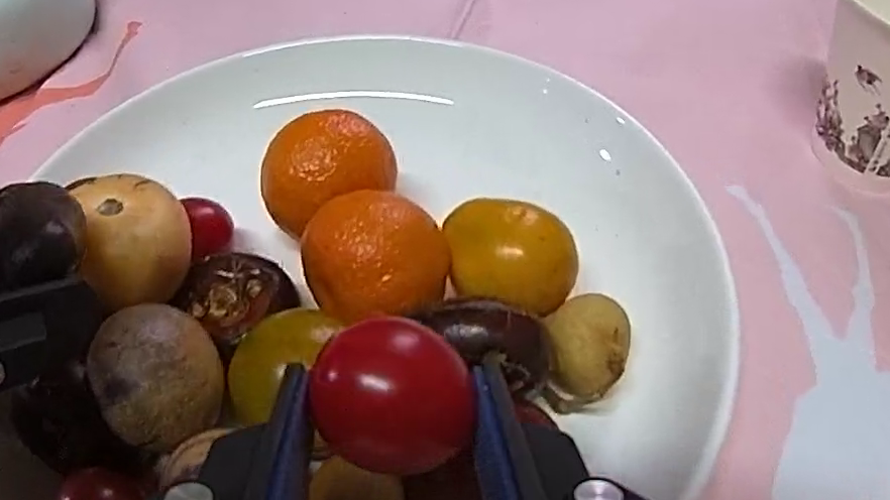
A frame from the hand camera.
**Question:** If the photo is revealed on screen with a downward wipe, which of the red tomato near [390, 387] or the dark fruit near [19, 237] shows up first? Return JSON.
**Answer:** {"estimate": "the dark fruit"}

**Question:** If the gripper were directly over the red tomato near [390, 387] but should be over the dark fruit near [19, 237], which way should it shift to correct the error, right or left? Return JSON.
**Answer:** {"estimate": "left"}

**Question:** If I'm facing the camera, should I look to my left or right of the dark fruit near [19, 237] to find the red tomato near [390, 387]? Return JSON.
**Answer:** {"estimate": "left"}

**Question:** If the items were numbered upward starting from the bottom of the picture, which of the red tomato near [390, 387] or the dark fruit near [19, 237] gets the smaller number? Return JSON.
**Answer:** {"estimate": "the red tomato"}

